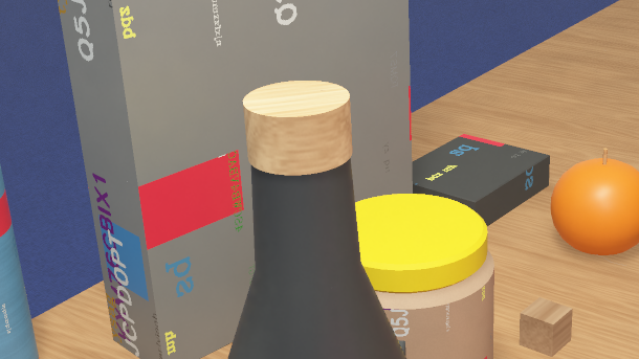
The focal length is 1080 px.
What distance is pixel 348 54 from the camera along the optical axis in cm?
61.6

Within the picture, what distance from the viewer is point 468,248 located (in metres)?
0.486

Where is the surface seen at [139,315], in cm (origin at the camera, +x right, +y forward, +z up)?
(-9.8, 58.8, -7.4)

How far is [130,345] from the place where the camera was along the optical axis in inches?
24.01

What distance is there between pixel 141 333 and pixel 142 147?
0.379ft

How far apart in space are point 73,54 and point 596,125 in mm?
488

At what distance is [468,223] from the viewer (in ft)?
1.668

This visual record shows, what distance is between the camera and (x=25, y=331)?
1.860 ft

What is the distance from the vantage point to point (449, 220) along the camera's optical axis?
20.17 inches

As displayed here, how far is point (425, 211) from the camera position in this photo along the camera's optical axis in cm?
52.2

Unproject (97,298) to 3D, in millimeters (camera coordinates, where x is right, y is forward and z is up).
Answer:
(-138, 672, -74)

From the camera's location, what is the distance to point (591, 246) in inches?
26.18

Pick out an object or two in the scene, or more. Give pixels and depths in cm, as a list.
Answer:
- bottle [311,303]: 31.1 cm
- block [545,327]: 58.0 cm
- box [482,175]: 74.7 cm
